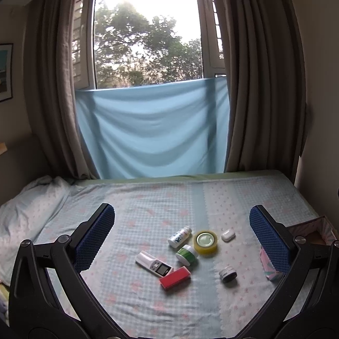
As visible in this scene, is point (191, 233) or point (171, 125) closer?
point (191, 233)

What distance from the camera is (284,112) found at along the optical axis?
2.708ft

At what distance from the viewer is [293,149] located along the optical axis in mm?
879

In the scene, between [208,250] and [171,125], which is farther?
[171,125]

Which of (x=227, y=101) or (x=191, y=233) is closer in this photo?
(x=191, y=233)

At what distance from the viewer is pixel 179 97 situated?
105.4 centimetres

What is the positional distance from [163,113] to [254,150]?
69.9 centimetres

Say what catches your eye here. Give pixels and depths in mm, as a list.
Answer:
- soft bed [248,203]: 755 mm

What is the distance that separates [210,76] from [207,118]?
310mm

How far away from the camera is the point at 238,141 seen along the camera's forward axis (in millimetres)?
958

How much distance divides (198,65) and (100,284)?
54.37 inches

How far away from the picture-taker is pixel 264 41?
604mm

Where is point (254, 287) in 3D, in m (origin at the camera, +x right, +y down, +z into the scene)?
(0.281, 0.419, 0.384)

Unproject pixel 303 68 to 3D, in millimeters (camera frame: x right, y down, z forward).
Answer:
(835, -631, 589)

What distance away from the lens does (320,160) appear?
65.7 cm

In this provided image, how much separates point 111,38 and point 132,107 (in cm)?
63.1

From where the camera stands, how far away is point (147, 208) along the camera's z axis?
843mm

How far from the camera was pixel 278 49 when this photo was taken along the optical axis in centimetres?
61.6
